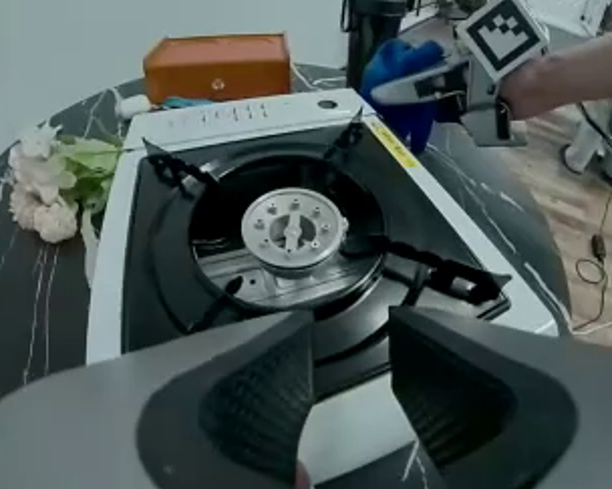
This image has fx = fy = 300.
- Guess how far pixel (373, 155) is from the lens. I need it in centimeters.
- Approximately 25.5cm.
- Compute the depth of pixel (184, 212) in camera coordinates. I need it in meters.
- Approximately 0.214m.
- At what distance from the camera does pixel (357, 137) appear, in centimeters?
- Approximately 27.0cm.
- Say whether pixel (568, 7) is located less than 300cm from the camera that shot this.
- Yes.
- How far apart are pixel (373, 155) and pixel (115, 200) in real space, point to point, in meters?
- Approximately 0.215m.
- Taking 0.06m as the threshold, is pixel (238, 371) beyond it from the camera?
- Yes.
